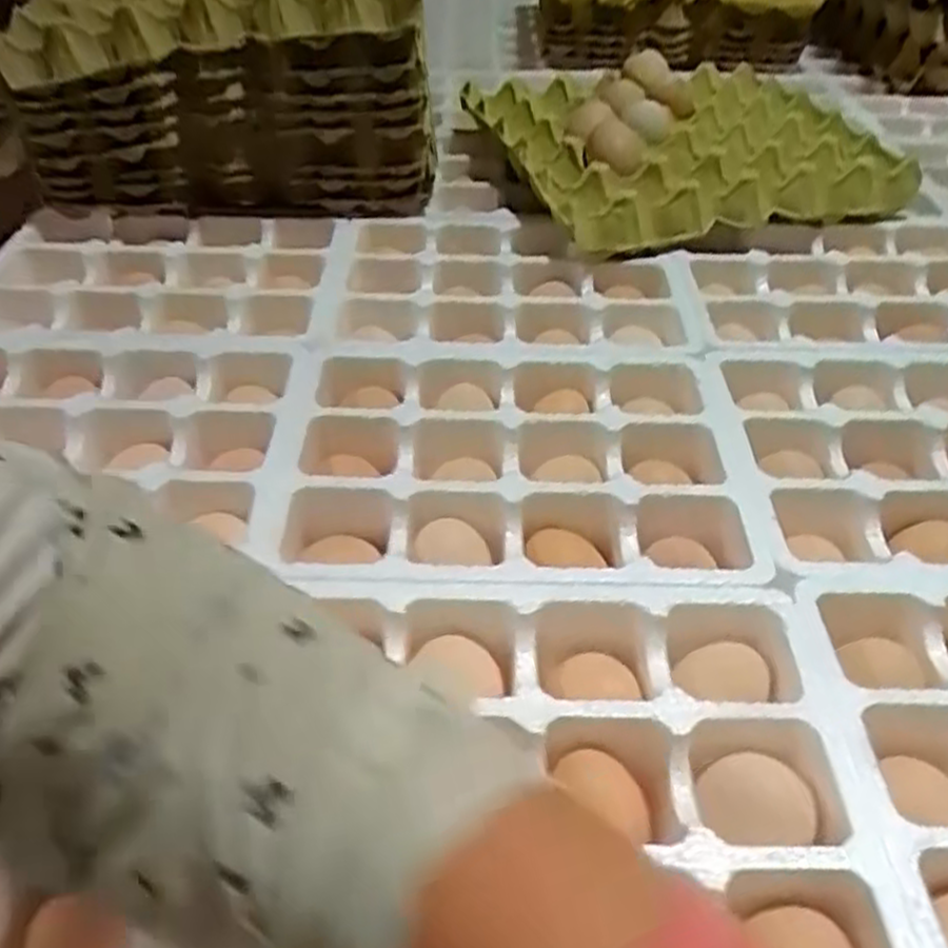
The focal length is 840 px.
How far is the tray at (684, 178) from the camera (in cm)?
69.9
